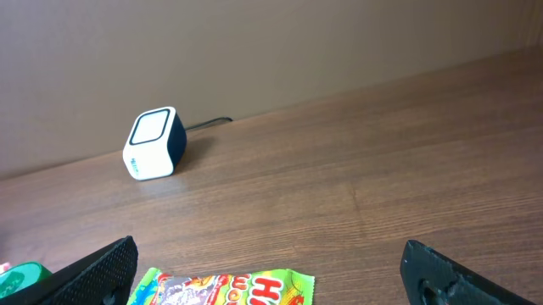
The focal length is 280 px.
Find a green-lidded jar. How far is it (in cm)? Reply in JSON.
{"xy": [29, 272], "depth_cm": 24.1}
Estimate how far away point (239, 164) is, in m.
0.460
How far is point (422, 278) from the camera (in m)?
0.082
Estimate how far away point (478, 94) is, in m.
0.445
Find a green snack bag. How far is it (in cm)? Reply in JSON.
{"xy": [280, 286], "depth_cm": 23.6}
